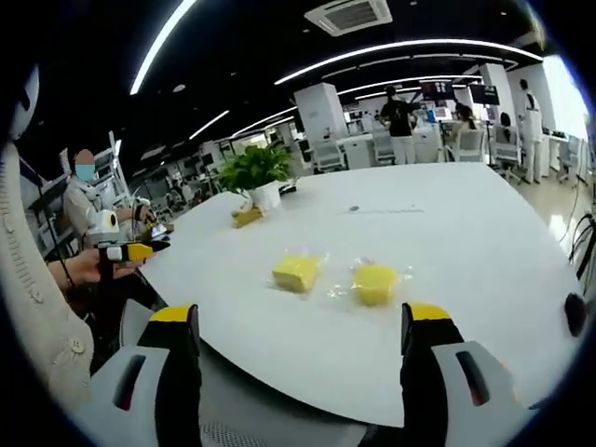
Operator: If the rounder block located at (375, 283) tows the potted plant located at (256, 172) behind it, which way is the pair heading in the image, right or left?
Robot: Right.
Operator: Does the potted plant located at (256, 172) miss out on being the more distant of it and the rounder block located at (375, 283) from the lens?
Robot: No.
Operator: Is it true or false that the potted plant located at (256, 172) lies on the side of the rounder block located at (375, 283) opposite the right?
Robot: True.
